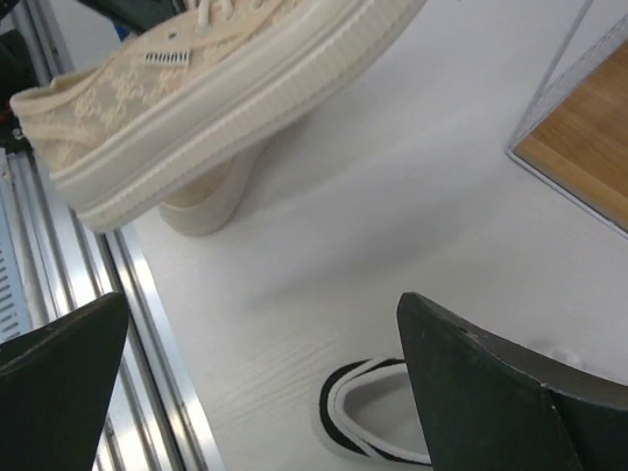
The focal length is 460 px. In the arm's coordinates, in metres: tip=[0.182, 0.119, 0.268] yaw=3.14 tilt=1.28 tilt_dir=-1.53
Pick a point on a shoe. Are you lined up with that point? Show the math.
Shoe: pixel (270, 37)
Where the gripper would land, going straight down: (311, 388)
Gap right in the picture ≈ 0.002 m
Gap up in the picture ≈ 0.134 m
Picture right, in the arm's axes = (cos(yaw), sin(yaw)) = (cos(3.14), sin(3.14)) = (-1.000, 0.002)
Picture up, in the arm's axes = (-sin(yaw), cos(yaw)) = (-0.002, -1.000)
Move = gap right × picture right + gap up × picture up = 0.002 × (-1.000, 0.002) + 0.134 × (-0.002, -1.000) = (-0.002, -0.134) m
Goal = tip + move = (0.182, 0.119) + (-0.002, -0.134) = (0.180, -0.015) m
Distance to move = √((-0.002)² + (-0.134)²) = 0.134 m
Lined up (within 0.02 m)? 0.134 ≥ 0.02, so no
